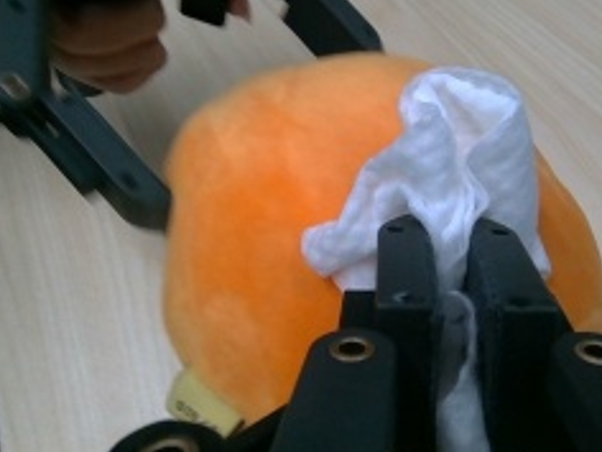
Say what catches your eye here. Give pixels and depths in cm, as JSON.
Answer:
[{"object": "crumpled white wipe", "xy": [455, 162], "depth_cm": 10.7}]

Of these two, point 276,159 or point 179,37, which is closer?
point 276,159

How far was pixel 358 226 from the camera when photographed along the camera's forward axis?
4.17 inches

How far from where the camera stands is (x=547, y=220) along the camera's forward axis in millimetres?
122

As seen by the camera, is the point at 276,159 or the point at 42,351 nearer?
the point at 276,159

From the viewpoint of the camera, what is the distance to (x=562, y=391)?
6.0 centimetres

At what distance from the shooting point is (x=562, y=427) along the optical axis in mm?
64

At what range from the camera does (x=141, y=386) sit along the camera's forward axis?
215 millimetres

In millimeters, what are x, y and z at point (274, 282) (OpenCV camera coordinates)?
(-5, 11, 115)

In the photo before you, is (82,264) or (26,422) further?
(82,264)

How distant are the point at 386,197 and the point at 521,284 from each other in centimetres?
3.7

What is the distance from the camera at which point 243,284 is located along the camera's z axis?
12.0 centimetres

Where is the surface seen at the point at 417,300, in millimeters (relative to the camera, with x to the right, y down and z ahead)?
(16, 10, 74)

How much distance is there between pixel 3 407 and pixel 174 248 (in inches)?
4.66

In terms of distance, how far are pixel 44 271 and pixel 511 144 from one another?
0.696 feet

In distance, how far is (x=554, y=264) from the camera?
11.8 cm

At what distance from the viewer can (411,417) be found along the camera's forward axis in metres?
0.074

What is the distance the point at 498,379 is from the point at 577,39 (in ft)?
0.937
